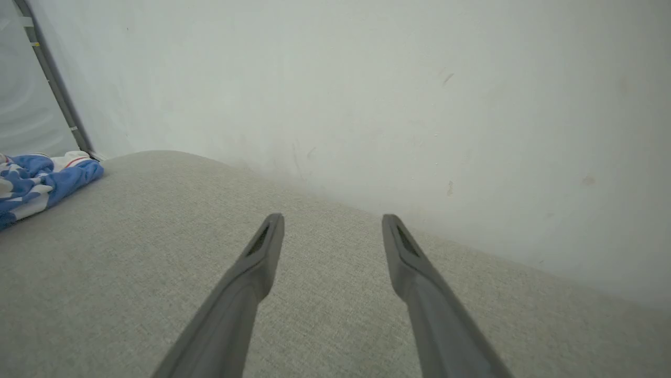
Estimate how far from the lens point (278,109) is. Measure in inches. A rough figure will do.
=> 17 inches.
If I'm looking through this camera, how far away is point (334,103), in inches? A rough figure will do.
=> 14 inches.
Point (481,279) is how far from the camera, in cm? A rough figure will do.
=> 19 centimetres.
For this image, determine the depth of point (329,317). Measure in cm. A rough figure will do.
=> 15 centimetres.
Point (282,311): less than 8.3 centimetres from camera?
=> No.
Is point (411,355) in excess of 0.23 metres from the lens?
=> No.
